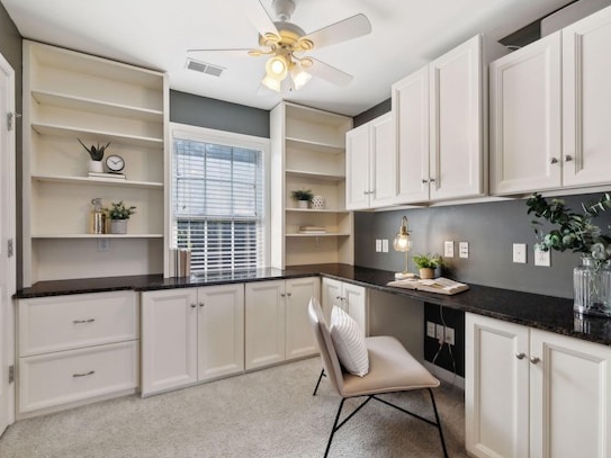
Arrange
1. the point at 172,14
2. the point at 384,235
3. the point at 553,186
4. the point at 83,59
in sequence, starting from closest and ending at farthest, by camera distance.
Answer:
1. the point at 553,186
2. the point at 172,14
3. the point at 83,59
4. the point at 384,235

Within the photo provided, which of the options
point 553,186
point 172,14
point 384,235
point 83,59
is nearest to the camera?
point 553,186

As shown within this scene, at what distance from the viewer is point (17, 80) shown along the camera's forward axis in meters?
2.31

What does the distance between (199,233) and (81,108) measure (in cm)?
137

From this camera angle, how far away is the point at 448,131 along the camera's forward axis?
6.75 feet

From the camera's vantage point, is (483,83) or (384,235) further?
(384,235)

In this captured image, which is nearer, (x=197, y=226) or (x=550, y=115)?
(x=550, y=115)

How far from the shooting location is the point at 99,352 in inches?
93.2

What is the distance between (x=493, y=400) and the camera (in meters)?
1.58

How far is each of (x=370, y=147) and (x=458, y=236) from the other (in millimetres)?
1088

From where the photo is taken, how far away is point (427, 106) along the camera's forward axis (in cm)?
220

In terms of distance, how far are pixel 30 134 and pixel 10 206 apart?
0.59 metres

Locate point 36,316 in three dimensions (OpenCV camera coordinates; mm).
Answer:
(-1731, 567, 2216)

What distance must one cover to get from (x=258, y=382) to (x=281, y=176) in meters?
1.90

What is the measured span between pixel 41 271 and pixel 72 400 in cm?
100

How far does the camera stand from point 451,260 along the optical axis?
8.31 feet

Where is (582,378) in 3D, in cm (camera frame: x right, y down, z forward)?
(110, 59, 125)

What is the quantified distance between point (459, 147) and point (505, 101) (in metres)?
0.33

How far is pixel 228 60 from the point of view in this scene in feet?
8.48

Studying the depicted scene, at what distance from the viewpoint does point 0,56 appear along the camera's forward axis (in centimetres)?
197

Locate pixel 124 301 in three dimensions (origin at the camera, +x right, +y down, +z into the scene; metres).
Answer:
(-1.30, 0.52, 2.44)

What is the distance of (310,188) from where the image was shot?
375 cm
